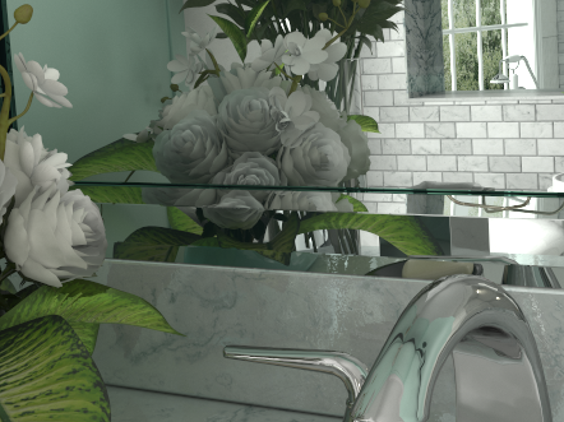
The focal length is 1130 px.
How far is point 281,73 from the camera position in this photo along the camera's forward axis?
102 cm

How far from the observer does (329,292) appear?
1021 mm

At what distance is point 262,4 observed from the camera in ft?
3.35

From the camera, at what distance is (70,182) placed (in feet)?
3.14

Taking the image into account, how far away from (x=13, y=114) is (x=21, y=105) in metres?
0.02

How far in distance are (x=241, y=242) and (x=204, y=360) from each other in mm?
130

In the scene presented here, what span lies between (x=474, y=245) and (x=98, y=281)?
16.3 inches

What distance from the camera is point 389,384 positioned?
598 millimetres

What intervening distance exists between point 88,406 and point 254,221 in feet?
0.96

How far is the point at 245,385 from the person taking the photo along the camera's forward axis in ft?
3.57

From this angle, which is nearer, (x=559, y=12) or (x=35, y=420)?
(x=35, y=420)

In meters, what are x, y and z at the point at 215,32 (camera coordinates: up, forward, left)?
(0.17, 1.05, 0.06)

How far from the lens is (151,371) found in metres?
1.15

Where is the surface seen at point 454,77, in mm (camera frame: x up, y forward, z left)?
(112, 937, -145)

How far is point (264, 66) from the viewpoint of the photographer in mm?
1031

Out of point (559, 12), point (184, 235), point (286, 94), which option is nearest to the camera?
point (559, 12)

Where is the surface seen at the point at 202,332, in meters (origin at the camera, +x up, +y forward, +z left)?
(-0.12, 1.10, 0.08)

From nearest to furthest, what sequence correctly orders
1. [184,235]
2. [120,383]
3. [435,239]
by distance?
[435,239] → [184,235] → [120,383]

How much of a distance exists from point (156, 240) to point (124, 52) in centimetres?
19

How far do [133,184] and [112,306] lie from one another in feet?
0.67

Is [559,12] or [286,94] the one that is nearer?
[559,12]

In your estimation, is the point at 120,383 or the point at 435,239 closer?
the point at 435,239

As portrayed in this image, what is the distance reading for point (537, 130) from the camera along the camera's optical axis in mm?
908
